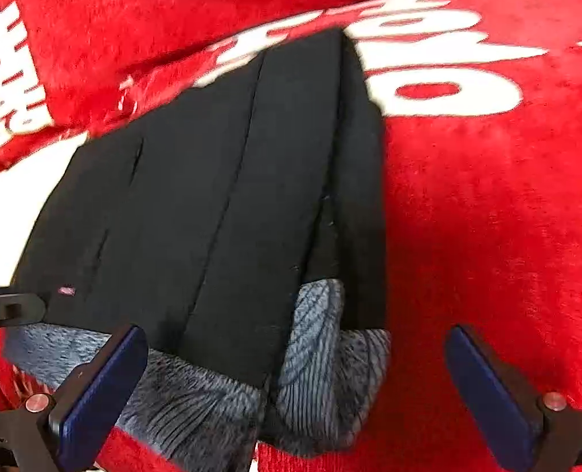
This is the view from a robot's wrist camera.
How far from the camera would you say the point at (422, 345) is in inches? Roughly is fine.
5 inches.
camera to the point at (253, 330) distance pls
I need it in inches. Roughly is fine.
4 inches.
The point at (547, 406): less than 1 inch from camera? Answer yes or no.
No.
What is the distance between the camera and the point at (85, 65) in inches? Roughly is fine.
19 inches.
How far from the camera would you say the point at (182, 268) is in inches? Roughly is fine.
5 inches.
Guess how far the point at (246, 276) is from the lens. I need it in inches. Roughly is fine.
5 inches.
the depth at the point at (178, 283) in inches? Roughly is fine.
5 inches.
